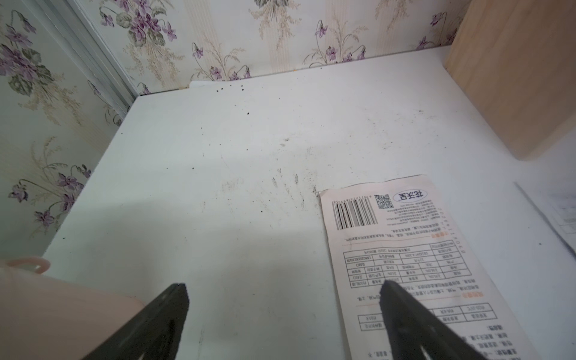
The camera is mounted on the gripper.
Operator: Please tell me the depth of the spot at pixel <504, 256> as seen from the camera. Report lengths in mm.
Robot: 163 millimeters
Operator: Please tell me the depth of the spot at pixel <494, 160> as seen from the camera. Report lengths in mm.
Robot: 213 millimeters
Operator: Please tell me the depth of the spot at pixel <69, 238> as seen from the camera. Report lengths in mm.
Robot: 222 millimeters
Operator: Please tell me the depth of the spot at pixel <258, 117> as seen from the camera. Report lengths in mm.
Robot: 310 millimeters
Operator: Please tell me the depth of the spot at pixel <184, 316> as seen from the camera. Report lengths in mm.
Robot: 93 millimeters
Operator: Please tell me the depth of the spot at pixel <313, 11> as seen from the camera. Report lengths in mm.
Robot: 355 millimeters
